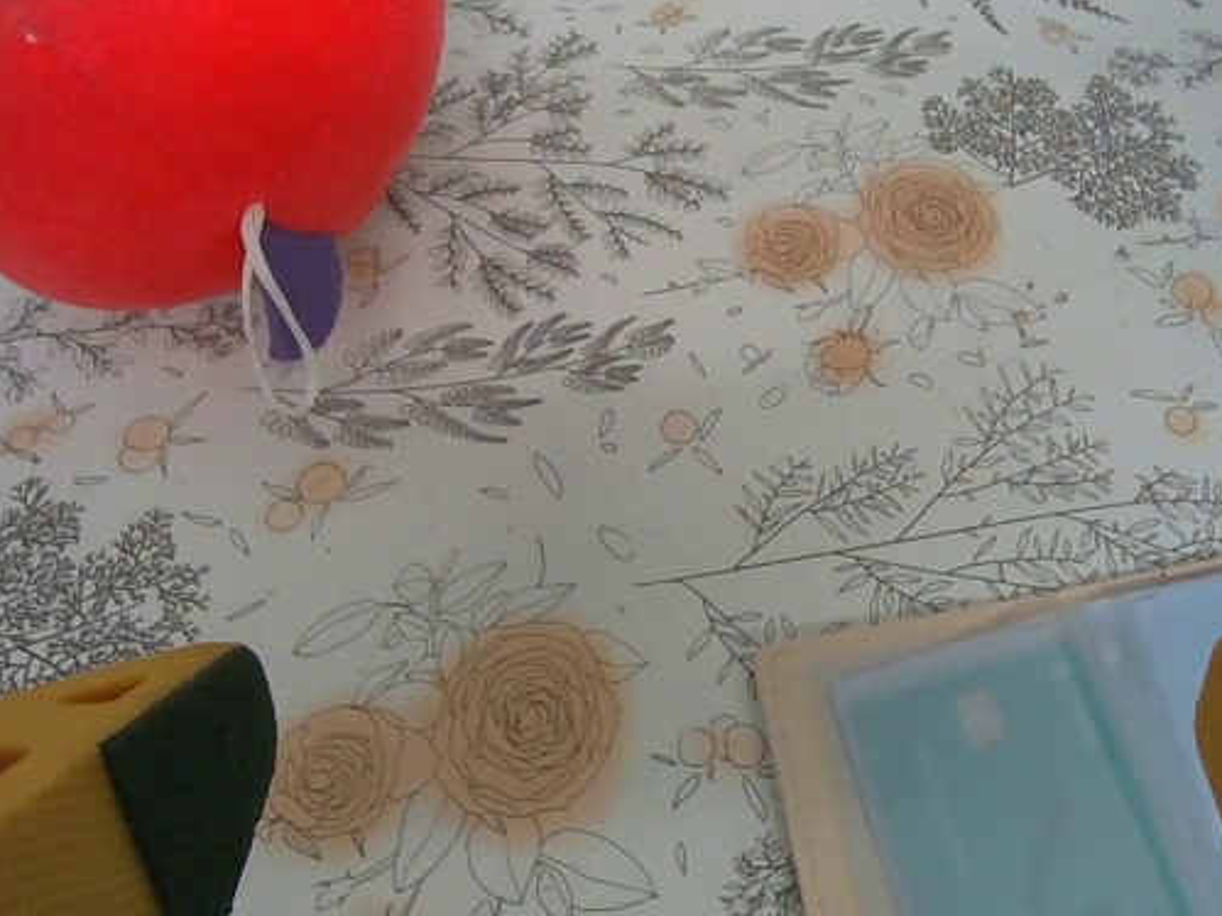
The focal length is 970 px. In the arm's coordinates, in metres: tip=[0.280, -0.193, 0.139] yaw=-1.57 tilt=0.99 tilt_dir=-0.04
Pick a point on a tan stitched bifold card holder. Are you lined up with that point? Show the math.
Tan stitched bifold card holder: at (838, 868)
Where the gripper would land, going straight down: (701, 811)
Gap right in the picture ≈ 0.029 m
Gap up in the picture ≈ -0.010 m
Picture right, in the arm's axes = (cos(yaw), sin(yaw)) = (cos(-1.57), sin(-1.57)) = (0.001, -1.000)
Picture up, in the arm's axes = (-sin(yaw), cos(yaw)) = (1.000, 0.001)
Move = gap right × picture right + gap up × picture up = 0.029 × (0.001, -1.000) + (-0.010) × (1.000, 0.001) = (-0.010, -0.029) m
New position = tip + move = (0.280, -0.193) + (-0.010, -0.029) = (0.270, -0.222) m
Distance to move = √((-0.010)² + (-0.029)²) = 0.031 m
Lined up (within 0.02 m)? 0.031 ≥ 0.02, so no
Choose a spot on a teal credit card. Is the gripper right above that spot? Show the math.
Teal credit card: at (1002, 804)
Where the gripper would land, going straight down: (701, 811)
Gap right in the picture ≈ 0.066 m
Gap up in the picture ≈ 0.001 m
Picture right, in the arm's axes = (cos(yaw), sin(yaw)) = (cos(-1.57), sin(-1.57)) = (0.001, -1.000)
Picture up, in the arm's axes = (-sin(yaw), cos(yaw)) = (1.000, 0.001)
Move = gap right × picture right + gap up × picture up = 0.066 × (0.001, -1.000) + 0.001 × (1.000, 0.001) = (0.001, -0.066) m
New position = tip + move = (0.280, -0.193) + (0.001, -0.066) = (0.281, -0.259) m
Distance to move = √(0.001² + (-0.066)²) = 0.066 m
Lined up (within 0.02 m)? 0.066 ≥ 0.02, so no
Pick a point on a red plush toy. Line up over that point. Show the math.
Red plush toy: at (192, 28)
Where the gripper would land, going straight down: (701, 811)
Gap right in the picture ≈ -0.102 m
Gap up in the picture ≈ 0.130 m
Picture right, in the arm's axes = (cos(yaw), sin(yaw)) = (cos(-1.57), sin(-1.57)) = (0.001, -1.000)
Picture up, in the arm's axes = (-sin(yaw), cos(yaw)) = (1.000, 0.001)
Move = gap right × picture right + gap up × picture up = -0.102 × (0.001, -1.000) + 0.130 × (1.000, 0.001) = (0.130, 0.102) m
New position = tip + move = (0.280, -0.193) + (0.130, 0.102) = (0.410, -0.091) m
Distance to move = √(0.130² + 0.102²) = 0.165 m
Already lined up (within 0.02 m)? 0.165 ≥ 0.02, so no
